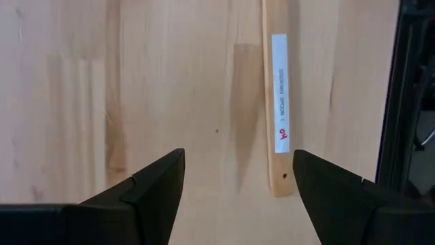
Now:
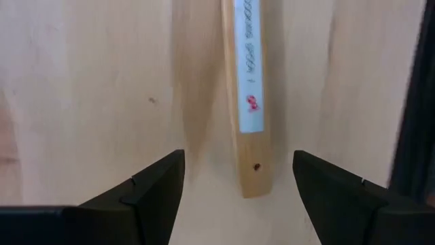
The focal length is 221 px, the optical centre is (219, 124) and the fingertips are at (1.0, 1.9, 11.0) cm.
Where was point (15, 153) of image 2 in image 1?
[124, 165]
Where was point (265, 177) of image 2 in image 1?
[290, 183]
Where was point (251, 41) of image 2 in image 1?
[283, 96]
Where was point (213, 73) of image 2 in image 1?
[257, 114]
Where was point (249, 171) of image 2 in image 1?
[279, 179]
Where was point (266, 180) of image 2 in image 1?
[290, 184]
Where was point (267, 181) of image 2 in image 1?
[291, 185]
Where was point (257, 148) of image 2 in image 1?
[285, 163]
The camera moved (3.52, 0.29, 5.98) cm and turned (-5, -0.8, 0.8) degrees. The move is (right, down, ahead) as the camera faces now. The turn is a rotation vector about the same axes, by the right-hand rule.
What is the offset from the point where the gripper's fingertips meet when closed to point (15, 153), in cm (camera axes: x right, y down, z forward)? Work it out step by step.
In image 1: (124, 165)
Lens distortion: small
Without the rotation = (124, 165) rotated by (5, 0.8, -0.8) degrees = (129, 146)
Disparity in x = 129 - 15 = 114 px
Pixels from centre = 129 - 219 = -90 px
Depth = (focal length * move right - pixels from centre * move ahead) / disparity = (221 * 3.52 - (-90) * 5.98) / 114 = (777.92 - (-538.2)) / 114 = 1316.12 / 114 = 11.5 cm
Right of the camera = (x - centre x) * depth / focal length = (15 - 219) * 11.5 / 221 = -10.6 cm
Down from the camera = (y - centre y) * depth / focal length = (153 - 124) * 11.5 / 221 = 1.5 cm
From the fingertips = (right, down, depth) - fingertips = (-10.6, 1.5, 11.5) - (1.0, 1.9, 11.0) = (-11.6, -0.4, 0.5) cm
Would closing now pinch that exact spot? no
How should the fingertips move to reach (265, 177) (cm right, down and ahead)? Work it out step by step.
In image 1: (290, 183)
Lens distortion: small
Without the rotation = (290, 183) rotated by (5, 0.8, -0.8) degrees = (293, 162)
Disparity in x = 293 - 265 = 28 px
Pixels from centre = 293 - 219 = 74 px
Depth = (focal length * move right - pixels from centre * move ahead) / disparity = (221 * 3.52 - 74 * 5.98) / 28 = (777.92 - 442.52) / 28 = 335.4 / 28 = 12.0 cm
Right of the camera = (x - centre x) * depth / focal length = (265 - 219) * 12.0 / 221 = 2.5 cm
Down from the camera = (y - centre y) * depth / focal length = (177 - 124) * 12.0 / 221 = 2.9 cm
From the fingertips = (right, down, depth) - fingertips = (2.5, 2.9, 12.0) - (1.0, 1.9, 11.0) = (1.5, 1.0, 1.0) cm
Would closing now pinch that exact spot? maybe
